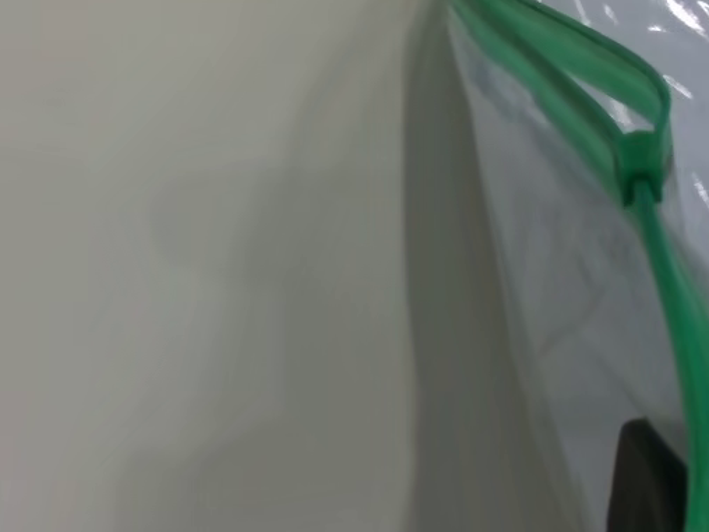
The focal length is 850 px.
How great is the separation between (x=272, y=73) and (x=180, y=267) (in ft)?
0.26

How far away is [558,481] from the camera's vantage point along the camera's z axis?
0.734 ft

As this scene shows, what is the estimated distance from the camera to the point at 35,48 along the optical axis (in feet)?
0.91

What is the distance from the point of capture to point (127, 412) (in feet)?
0.72

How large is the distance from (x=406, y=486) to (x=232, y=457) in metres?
0.04

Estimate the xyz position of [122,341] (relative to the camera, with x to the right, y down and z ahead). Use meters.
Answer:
(-0.062, 0.020, 0.229)

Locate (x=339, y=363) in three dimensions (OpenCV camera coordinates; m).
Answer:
(-0.004, 0.027, 0.233)

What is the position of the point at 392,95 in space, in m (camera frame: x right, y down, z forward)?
(0.013, -0.056, 0.284)

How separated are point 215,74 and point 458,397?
0.13 meters

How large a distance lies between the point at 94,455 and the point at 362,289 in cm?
8.5

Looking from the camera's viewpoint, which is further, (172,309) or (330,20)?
(330,20)

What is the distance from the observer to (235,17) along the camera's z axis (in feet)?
0.96

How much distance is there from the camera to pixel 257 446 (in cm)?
21.8

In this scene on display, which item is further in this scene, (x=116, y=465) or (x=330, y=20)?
(x=330, y=20)

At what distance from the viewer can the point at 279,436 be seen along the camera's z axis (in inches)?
8.68

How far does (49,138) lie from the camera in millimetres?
260

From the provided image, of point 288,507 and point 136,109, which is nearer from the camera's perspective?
point 288,507

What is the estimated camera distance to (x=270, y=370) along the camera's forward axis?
23.0 cm

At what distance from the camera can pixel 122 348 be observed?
0.749 feet

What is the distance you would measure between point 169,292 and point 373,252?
0.06m

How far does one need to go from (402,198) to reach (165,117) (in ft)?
0.26
